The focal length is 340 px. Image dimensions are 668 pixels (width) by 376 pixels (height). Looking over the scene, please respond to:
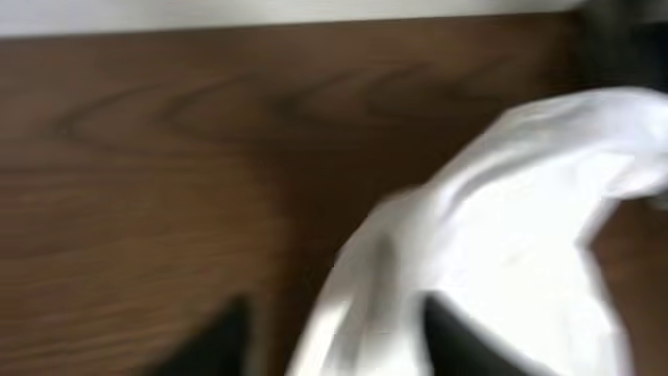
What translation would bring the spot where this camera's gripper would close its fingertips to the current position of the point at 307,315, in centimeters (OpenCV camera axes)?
(-2.4, 7.7, 19.9)

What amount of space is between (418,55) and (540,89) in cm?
16.7

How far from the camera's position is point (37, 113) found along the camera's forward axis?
29.9 centimetres

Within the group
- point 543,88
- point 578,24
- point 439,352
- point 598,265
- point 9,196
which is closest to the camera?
point 439,352

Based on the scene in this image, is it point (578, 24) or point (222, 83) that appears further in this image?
point (578, 24)

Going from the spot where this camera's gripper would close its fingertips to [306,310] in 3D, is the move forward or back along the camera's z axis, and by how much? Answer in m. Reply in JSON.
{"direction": "forward", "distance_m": 0.200}

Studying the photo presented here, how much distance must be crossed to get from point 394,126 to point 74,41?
1.077ft

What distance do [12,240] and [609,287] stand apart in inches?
22.29

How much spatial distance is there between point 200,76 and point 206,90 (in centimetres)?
1.6

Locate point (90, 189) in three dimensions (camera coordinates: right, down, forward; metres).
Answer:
(-0.212, 0.001, 0.289)

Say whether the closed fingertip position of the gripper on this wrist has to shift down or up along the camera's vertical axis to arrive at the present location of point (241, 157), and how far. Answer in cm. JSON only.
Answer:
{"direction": "up", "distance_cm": 6.4}

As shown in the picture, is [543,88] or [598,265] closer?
[598,265]

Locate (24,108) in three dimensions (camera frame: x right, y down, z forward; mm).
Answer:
(-277, -72, 298)

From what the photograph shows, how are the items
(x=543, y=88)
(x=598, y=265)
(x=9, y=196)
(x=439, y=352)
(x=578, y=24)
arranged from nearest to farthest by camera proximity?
(x=439, y=352) → (x=9, y=196) → (x=598, y=265) → (x=543, y=88) → (x=578, y=24)

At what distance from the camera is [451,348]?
0.064 meters

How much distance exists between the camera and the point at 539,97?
42.5 cm

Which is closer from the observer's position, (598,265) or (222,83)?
(222,83)

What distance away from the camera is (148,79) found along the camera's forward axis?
12.93 inches

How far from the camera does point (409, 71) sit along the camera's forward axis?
395 millimetres

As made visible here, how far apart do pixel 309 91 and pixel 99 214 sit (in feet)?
0.742

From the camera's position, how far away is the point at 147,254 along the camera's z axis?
284 millimetres

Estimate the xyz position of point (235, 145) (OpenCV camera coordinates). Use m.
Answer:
(-0.097, -0.041, 0.327)

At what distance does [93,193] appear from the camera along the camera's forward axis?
0.289 metres

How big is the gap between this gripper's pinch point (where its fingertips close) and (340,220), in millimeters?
231

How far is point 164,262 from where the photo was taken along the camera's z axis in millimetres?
284

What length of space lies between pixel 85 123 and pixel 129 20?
11.1 centimetres

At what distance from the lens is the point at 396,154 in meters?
0.360
